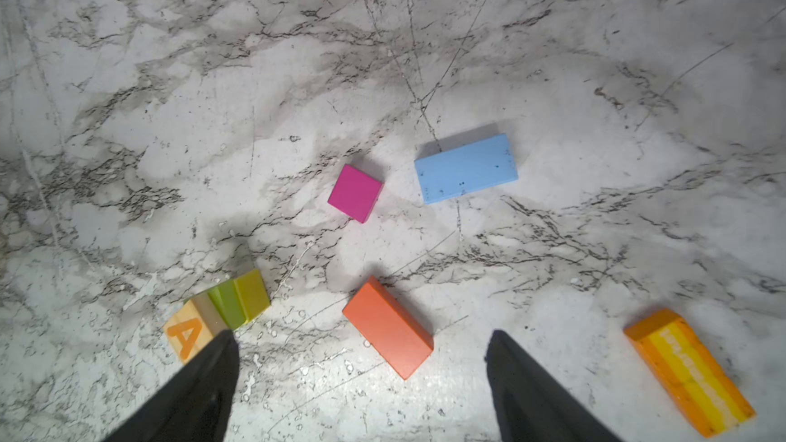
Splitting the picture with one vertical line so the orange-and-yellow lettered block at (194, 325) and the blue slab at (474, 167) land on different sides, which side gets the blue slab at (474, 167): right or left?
right
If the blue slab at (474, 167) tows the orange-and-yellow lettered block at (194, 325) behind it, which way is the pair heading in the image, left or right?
right
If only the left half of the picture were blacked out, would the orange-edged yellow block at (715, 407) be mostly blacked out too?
no
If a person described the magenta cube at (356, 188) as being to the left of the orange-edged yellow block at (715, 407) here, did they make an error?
no
